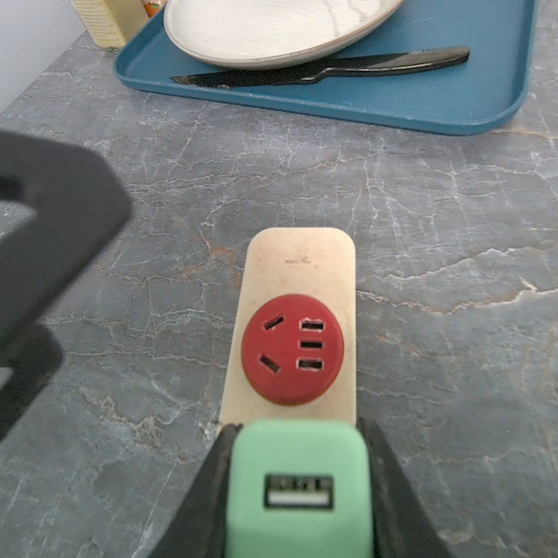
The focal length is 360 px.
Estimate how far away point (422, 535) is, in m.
0.060
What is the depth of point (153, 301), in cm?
18.6
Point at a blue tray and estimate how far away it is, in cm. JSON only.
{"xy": [477, 58], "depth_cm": 23.5}
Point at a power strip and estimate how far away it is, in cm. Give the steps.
Pixel: (298, 262)
Endpoints: (234, 326), (355, 325)
Apparent size = sqrt((355 - 234)**2 + (326 - 325)**2) = 121 px
True size ~ 4.6 cm
Depth = focal length * true size / apparent size = 360 * 4.6 / 121 = 13.7 cm
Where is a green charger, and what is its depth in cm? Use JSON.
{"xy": [298, 494], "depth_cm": 6.8}
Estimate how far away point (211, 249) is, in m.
0.197
